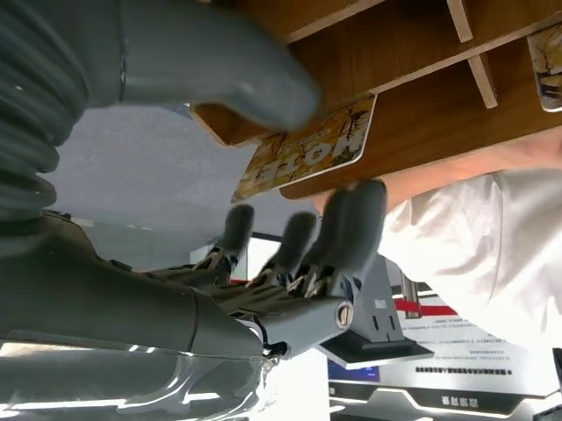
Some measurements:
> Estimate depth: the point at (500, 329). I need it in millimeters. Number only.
556
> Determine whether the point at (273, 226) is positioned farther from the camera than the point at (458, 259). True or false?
True
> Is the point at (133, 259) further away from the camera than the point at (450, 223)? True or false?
True
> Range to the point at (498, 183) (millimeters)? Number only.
540
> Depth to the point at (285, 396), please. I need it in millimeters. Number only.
3359
